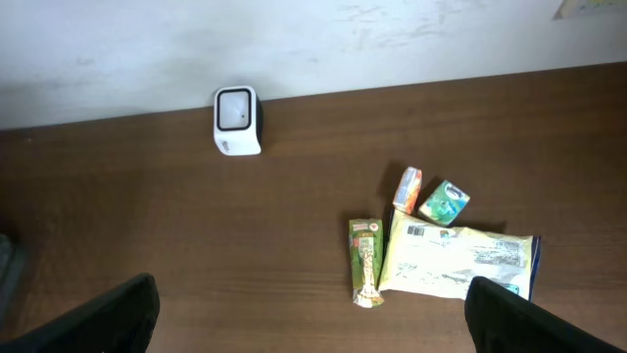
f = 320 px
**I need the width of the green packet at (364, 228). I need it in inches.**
1.9

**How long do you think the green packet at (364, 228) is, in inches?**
5.3

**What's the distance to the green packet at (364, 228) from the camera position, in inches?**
20.6

